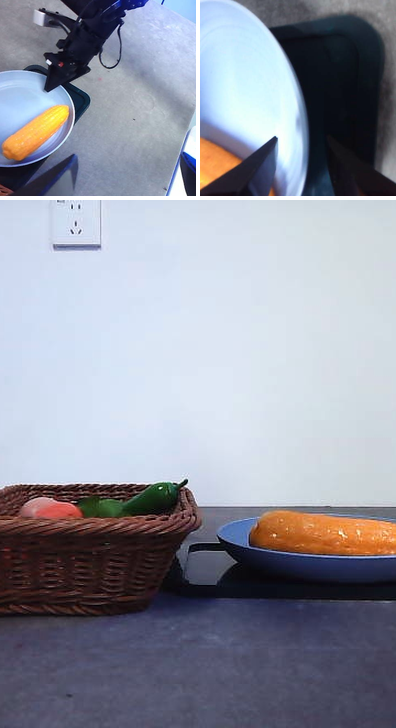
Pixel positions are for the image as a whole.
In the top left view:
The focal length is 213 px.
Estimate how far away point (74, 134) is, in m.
0.442
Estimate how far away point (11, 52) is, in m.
0.512
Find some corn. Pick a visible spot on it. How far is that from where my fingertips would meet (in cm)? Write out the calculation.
Where the fingertips would meet: pixel (131, 159), depth ≈ 12.3 cm
Corn: pixel (36, 132), depth ≈ 37.5 cm
Ahead = object depth - fingertip depth = 37.5 - 12.3 = 25.2 cm
Right of the fingertips ≈ -16.5 cm
Down from the fingertips ≈ 1.3 cm
Straight-line distance = √(ahead² + right² + down²) = √(25.2² + (-16.5)² + 1.3²) = 30.1 cm
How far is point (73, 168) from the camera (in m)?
0.113
